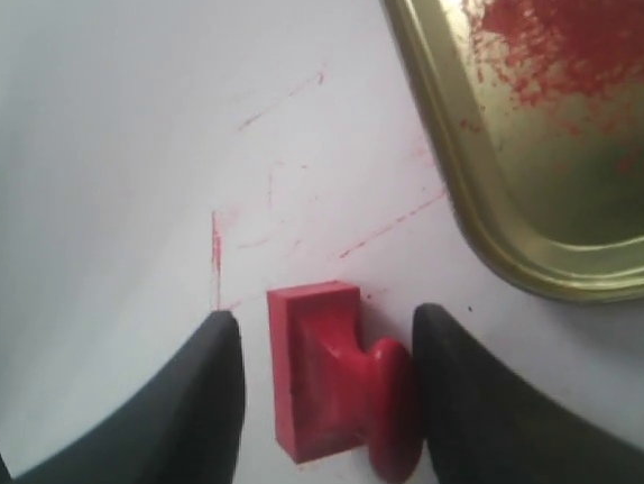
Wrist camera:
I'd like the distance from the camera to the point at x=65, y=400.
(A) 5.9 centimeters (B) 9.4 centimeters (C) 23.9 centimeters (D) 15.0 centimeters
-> C
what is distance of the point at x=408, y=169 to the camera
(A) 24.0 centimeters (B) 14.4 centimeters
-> B
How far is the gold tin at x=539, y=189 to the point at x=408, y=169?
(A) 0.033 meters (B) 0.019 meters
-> A
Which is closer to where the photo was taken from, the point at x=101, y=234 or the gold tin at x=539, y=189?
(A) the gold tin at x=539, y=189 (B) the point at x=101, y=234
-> A
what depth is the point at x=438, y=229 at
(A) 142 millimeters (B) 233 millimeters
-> A
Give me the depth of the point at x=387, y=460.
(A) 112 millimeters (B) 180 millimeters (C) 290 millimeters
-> A
